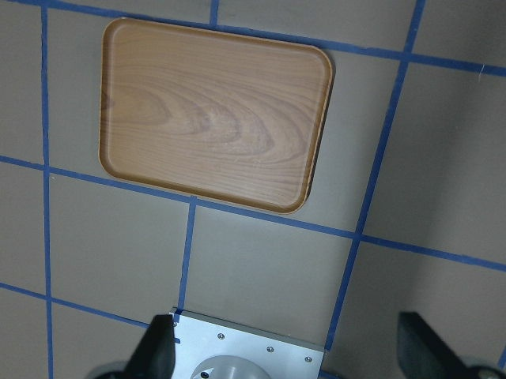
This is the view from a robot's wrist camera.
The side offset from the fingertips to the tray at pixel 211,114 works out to 7.2 centimetres to the left.
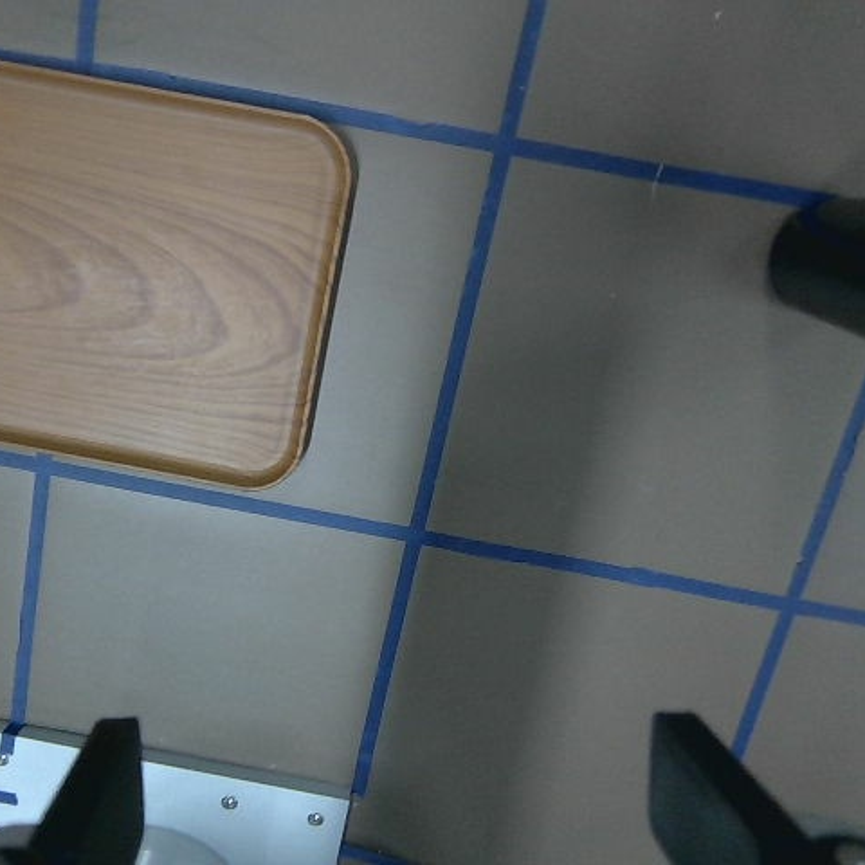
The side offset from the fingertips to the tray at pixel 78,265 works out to 16.0 centimetres to the left.
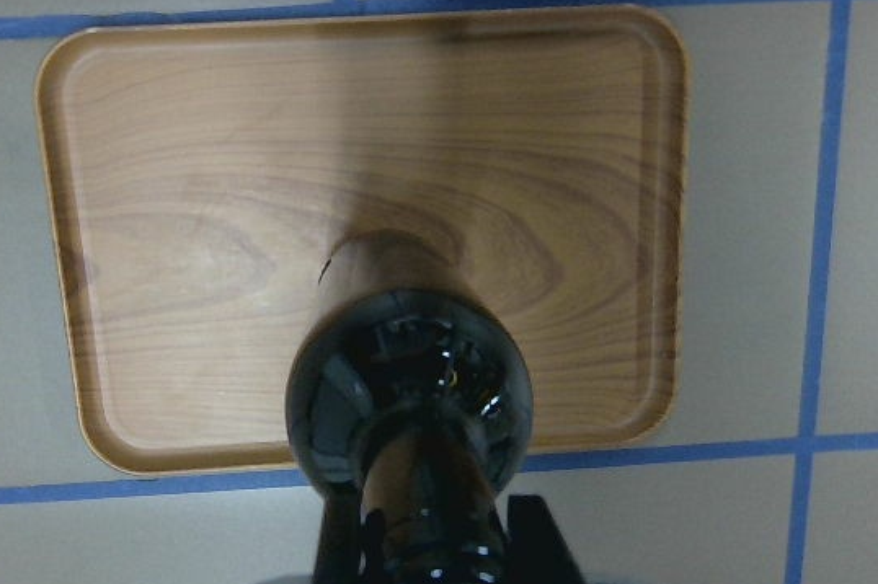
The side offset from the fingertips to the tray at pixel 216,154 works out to 8.9 centimetres to the left.
